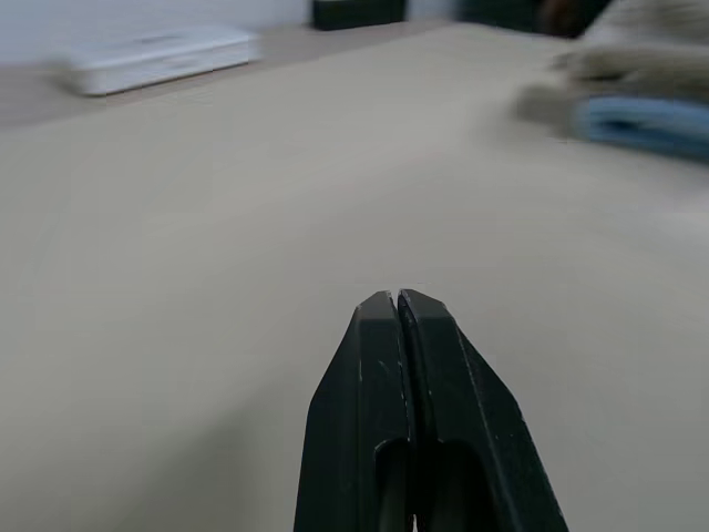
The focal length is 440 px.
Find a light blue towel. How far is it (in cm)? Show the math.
Location: (614, 126)
Edges: (639, 147), (647, 99)
Size in pixels = sqrt((647 - 639)**2 + (147 - 99)**2) = 49 px
Real size ~ 3.3 cm
Depth = focal length * real size / size in pixels = 440 * 3.3 / 49 = 29.6 cm
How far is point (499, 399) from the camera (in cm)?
6.5
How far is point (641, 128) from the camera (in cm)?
31.4
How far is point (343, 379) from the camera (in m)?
0.067
